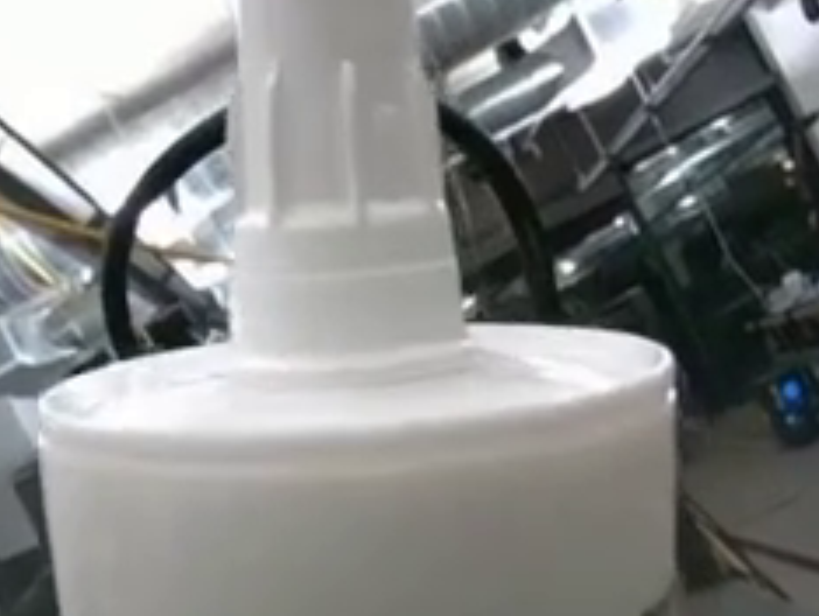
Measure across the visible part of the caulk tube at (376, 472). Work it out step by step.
Real span ≈ 4.6 cm
Endpoints: (47, 472), (673, 472)
Apparent span = 673 - 47 = 626 px
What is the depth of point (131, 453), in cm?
7.7
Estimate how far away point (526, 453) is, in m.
0.07
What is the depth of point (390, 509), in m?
0.07
